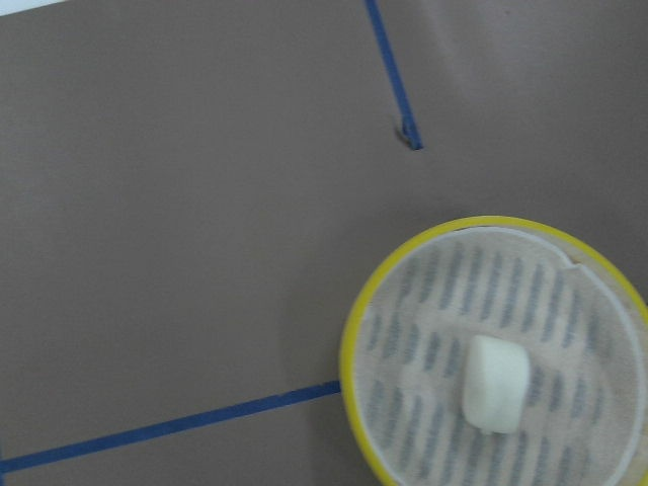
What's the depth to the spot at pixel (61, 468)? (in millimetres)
379 millimeters.
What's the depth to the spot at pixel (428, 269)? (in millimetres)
368 millimeters.
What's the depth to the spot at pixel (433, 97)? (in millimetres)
425 millimeters.
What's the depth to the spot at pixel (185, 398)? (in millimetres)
387 millimeters.
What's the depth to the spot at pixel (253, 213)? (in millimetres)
413 millimeters.
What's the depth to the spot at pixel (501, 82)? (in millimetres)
425 millimeters.
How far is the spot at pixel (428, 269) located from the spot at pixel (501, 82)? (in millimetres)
193 millimeters.
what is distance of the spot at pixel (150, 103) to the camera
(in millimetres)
432 millimeters.
